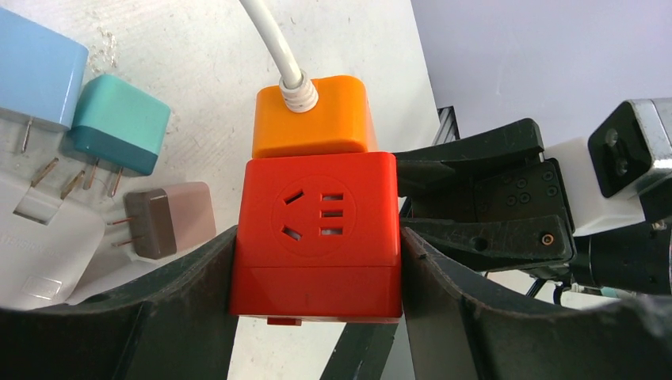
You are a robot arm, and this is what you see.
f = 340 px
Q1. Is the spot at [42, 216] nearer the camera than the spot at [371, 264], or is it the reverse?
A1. It's the spot at [371, 264].

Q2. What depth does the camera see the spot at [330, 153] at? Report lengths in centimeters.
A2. The depth is 12.8 cm.

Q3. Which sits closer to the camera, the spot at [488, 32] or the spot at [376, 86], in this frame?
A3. the spot at [376, 86]

